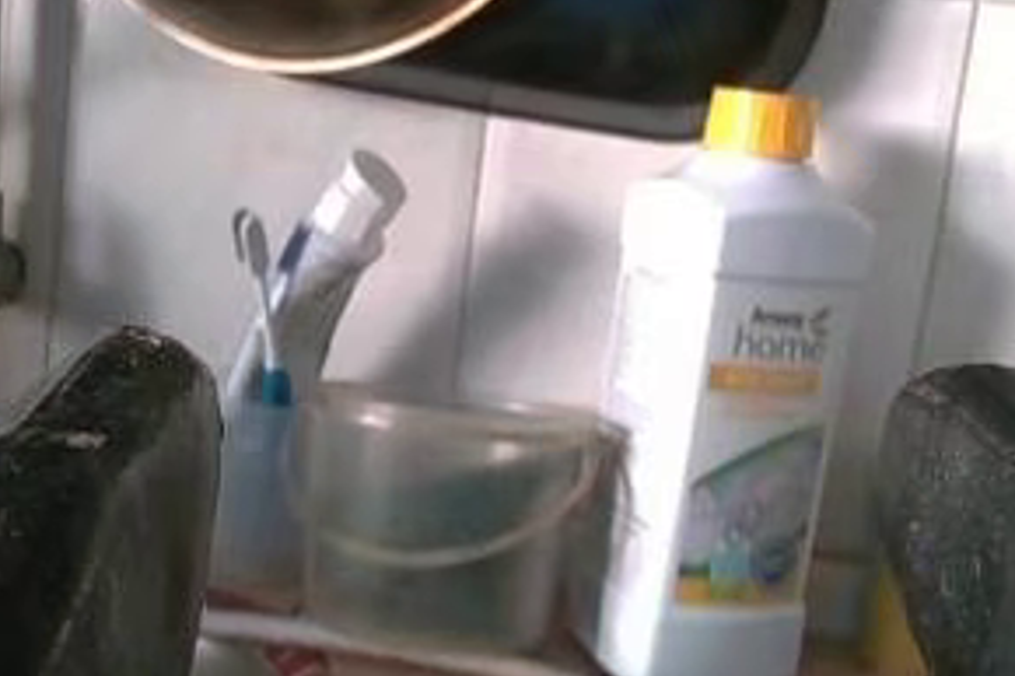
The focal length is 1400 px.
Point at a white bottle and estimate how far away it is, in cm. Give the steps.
Pixel: (747, 253)
Opposite edges: (608, 383), (834, 409)
Size in pixels = √((834 - 608)² + (409 - 383)²) = 227 px
Physical size ≈ 8.6 cm
Depth = focal length · physical size / size in pixels = 1400 · 8.6 / 227 = 53.0 cm
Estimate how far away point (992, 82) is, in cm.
57.3
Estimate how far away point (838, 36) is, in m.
0.58
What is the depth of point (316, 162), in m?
0.62
